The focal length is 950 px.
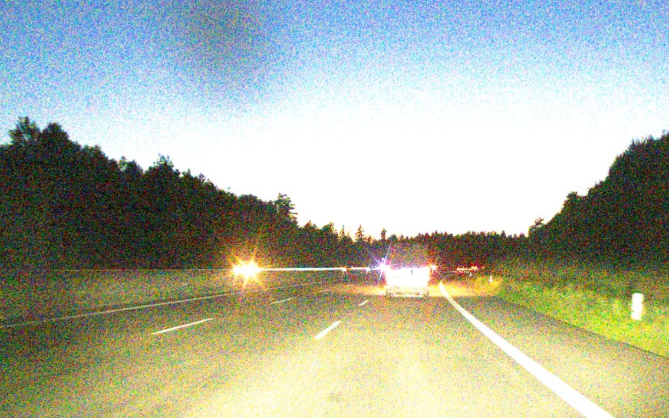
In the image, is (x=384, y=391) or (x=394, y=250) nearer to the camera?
(x=384, y=391)

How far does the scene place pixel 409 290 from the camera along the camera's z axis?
42.0 m

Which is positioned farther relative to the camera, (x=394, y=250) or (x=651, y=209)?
(x=651, y=209)

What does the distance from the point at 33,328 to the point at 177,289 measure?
2015cm

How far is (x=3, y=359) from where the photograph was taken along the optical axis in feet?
50.5

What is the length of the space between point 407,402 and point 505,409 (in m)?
1.17

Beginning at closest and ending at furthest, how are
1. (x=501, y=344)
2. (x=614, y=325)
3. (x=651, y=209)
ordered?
(x=501, y=344)
(x=614, y=325)
(x=651, y=209)

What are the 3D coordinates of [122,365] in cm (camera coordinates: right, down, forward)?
(-324, 229, 1486)

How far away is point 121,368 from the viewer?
47.7ft

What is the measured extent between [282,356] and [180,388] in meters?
4.47

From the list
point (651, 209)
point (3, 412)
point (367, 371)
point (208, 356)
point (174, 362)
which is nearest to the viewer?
point (3, 412)

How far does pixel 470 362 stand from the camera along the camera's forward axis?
15875 mm

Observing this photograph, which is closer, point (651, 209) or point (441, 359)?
point (441, 359)

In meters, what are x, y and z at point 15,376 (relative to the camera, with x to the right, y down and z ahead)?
(-4.32, 2.17, 13.26)

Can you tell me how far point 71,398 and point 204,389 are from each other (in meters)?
1.67

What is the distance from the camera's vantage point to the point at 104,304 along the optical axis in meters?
33.0

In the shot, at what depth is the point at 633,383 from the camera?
13167mm

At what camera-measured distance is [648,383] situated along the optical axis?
13101 mm

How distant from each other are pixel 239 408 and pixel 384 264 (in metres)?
32.0

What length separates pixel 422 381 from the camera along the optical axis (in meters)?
13.1

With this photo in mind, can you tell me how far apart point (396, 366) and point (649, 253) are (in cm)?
2752

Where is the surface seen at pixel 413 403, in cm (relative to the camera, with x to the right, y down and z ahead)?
(91, 214, 1086)

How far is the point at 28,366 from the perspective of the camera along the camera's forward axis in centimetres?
1461
